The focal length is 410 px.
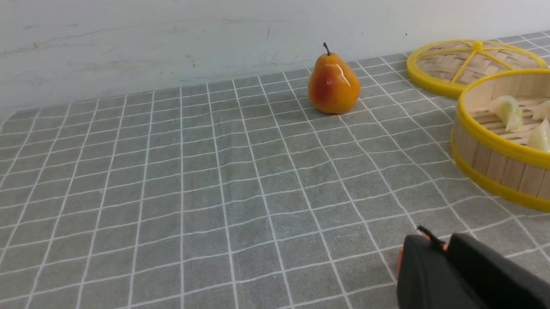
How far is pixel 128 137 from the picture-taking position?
2.092ft

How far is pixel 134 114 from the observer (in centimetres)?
70.7

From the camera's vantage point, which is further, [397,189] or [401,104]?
[401,104]

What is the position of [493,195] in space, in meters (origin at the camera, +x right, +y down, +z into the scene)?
(0.242, 0.045, 0.458)

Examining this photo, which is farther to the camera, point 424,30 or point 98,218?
point 424,30

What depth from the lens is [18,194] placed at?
534 mm

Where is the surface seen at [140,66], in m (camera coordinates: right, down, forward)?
(-0.241, -0.159, 0.747)

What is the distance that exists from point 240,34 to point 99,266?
0.481 meters

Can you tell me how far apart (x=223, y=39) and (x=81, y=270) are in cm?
47.4

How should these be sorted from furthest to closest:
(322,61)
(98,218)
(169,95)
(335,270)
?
(169,95)
(322,61)
(98,218)
(335,270)

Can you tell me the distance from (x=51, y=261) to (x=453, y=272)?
43.8 cm

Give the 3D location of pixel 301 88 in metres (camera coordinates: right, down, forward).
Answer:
(0.046, -0.117, 0.736)

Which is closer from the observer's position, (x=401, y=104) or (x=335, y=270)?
(x=335, y=270)

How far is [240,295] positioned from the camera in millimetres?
374

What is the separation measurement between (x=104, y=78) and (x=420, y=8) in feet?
1.956

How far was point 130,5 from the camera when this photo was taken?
2.240 ft

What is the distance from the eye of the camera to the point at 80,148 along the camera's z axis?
622 mm

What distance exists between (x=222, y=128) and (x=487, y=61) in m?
0.448

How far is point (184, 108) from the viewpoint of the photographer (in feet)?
2.324

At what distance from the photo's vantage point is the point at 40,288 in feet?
1.311

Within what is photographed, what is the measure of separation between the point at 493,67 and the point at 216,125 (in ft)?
1.493

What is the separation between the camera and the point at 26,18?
2.180 ft

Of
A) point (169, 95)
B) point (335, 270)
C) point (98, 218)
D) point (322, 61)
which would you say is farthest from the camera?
point (169, 95)
